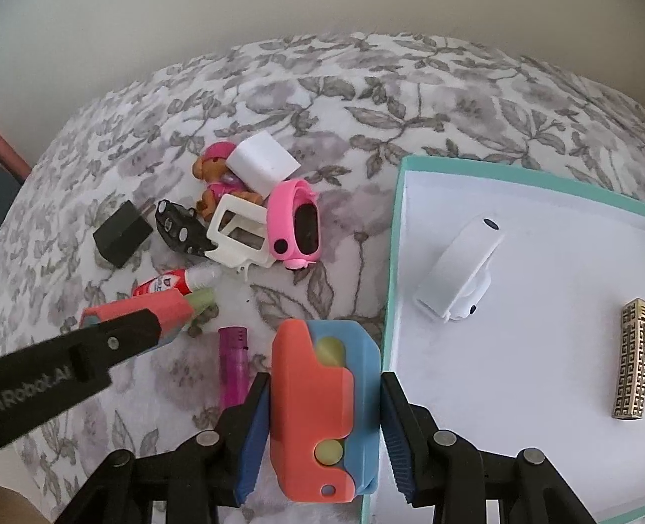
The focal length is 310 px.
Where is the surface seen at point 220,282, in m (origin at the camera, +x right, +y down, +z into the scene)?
(-0.073, 0.013, 0.212)

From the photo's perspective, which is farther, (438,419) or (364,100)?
(364,100)

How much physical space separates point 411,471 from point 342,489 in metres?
0.04

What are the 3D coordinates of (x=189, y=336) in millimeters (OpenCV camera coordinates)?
(-93, 50, 197)

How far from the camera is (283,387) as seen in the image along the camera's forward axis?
0.10 m

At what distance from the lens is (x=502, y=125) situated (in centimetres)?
23.2

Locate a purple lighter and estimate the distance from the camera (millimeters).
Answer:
(232, 363), 173 millimeters

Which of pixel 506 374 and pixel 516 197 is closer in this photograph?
pixel 506 374

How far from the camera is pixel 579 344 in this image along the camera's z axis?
0.14m

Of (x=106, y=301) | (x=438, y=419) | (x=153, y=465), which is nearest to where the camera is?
(x=153, y=465)

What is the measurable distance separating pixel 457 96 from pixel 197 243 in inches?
10.40

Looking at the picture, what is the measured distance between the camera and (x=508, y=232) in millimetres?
183

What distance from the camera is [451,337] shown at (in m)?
0.16

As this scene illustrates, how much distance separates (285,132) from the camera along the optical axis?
0.893 ft

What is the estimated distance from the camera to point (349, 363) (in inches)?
4.10

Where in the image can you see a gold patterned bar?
(632,360)

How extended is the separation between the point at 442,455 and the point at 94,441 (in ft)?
0.87

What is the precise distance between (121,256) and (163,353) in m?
0.11

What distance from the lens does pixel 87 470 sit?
15.8 centimetres
